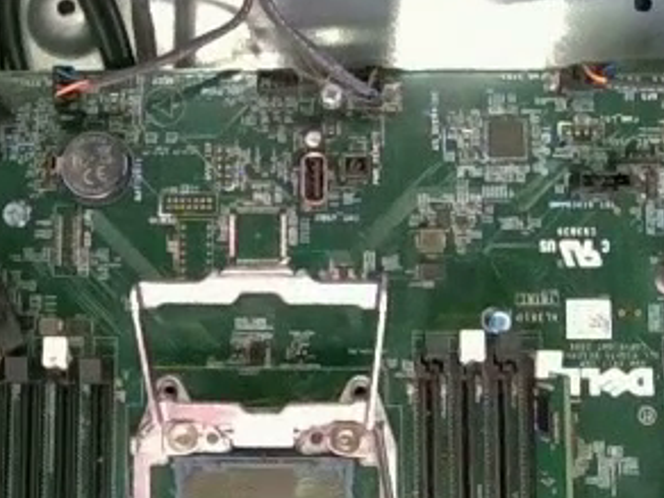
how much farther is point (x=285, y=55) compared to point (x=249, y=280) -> around 7.1 centimetres
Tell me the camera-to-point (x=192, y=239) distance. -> around 26.6 centimetres
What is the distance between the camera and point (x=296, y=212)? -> around 26.8 centimetres
